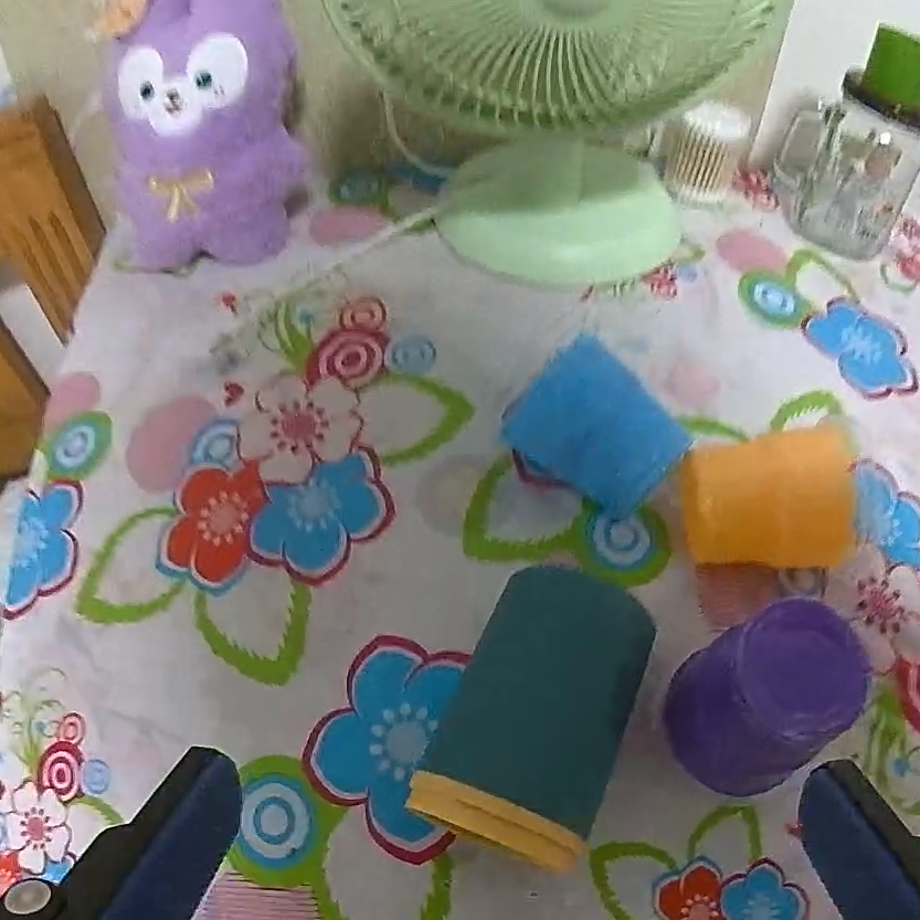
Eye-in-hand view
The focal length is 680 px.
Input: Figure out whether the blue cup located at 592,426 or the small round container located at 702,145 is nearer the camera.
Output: blue cup
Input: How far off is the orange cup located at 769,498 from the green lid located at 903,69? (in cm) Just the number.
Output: 34.7
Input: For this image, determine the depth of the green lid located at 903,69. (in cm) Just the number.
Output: 31.5
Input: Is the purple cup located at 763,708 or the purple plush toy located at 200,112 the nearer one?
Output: purple cup
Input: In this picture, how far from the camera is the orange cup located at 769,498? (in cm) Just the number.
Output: 28.2
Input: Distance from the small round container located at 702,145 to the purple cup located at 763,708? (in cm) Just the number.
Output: 42.3
